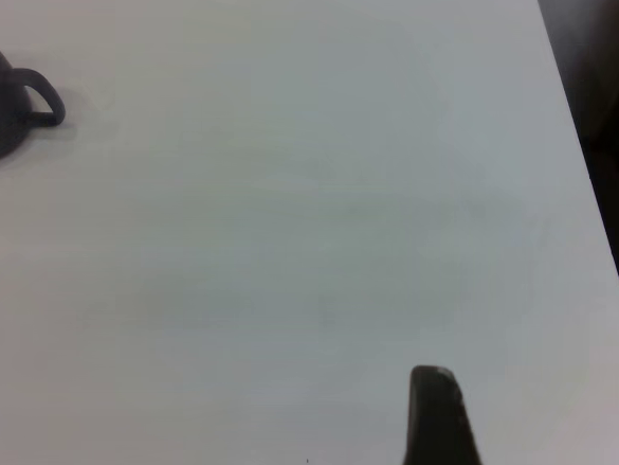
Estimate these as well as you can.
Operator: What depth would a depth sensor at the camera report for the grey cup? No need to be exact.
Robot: About 21 inches from the camera.
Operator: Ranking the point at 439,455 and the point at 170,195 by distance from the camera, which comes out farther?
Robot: The point at 170,195 is deeper.
